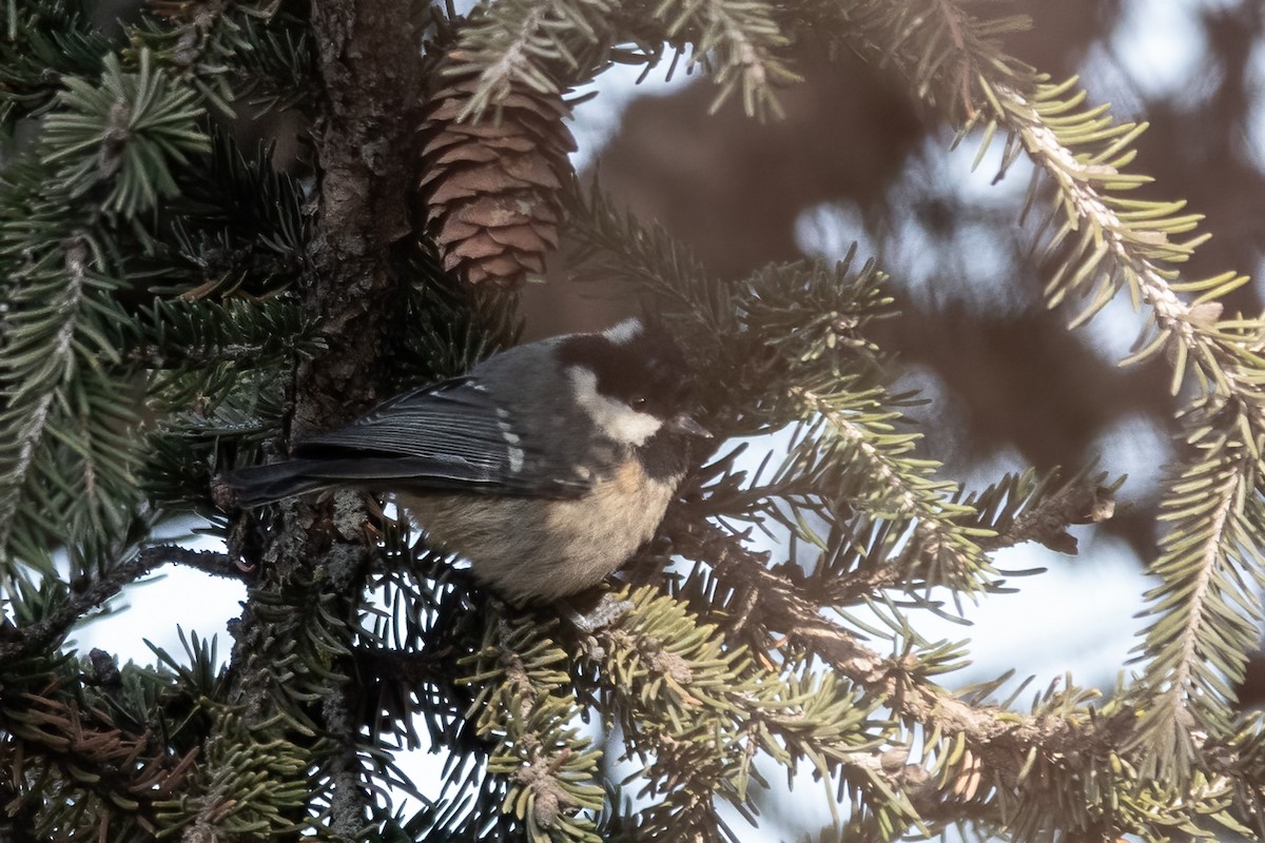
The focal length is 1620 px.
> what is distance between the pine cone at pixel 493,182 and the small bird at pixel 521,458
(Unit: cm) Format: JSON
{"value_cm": 9.3}
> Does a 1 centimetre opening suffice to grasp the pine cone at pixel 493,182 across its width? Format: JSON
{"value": false}
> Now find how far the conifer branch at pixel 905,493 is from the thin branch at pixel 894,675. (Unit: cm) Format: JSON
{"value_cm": 3.6}
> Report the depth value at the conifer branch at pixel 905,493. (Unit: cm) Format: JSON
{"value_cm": 31.3}
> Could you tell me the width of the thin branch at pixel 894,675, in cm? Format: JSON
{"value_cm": 0.8}
